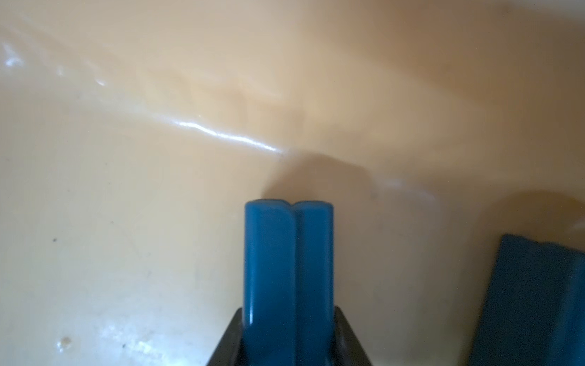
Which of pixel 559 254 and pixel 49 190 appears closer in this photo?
pixel 559 254

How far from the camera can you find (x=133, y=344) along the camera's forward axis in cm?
10.0

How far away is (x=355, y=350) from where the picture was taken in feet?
0.232

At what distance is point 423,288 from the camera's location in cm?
9.8

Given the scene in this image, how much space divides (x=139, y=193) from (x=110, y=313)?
50 mm

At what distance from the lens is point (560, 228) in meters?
0.095

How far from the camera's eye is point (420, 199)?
0.097m

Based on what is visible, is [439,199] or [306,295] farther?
[439,199]

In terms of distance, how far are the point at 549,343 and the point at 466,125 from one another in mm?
71

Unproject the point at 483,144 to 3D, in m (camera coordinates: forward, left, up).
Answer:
(0.096, -0.076, 0.014)

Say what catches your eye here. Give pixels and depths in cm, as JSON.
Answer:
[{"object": "box floor", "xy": [138, 195], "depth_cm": 9.8}, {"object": "dark teal pruning pliers", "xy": [289, 253], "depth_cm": 7.4}]

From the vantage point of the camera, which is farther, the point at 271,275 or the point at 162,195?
the point at 162,195

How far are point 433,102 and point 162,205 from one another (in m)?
0.118

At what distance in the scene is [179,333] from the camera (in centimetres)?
10.0

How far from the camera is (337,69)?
96mm

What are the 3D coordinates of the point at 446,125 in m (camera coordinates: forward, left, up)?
(0.096, -0.062, 0.021)

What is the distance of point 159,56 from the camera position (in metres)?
0.093

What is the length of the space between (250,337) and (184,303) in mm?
43
